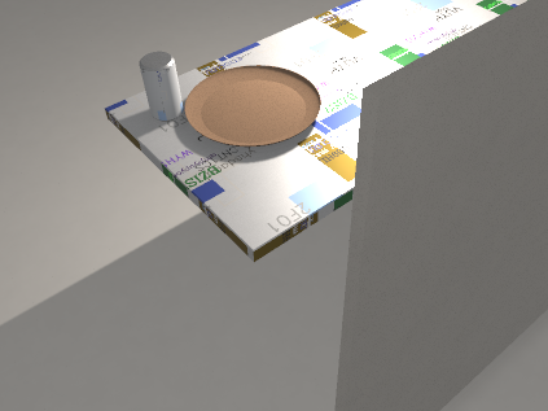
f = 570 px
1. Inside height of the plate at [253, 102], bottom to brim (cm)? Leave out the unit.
1.8
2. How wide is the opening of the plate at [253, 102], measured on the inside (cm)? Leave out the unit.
27.1
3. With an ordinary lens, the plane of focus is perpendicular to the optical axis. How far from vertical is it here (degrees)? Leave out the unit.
45
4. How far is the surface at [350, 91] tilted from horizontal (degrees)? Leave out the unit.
0
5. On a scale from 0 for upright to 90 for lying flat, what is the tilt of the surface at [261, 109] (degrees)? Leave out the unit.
90
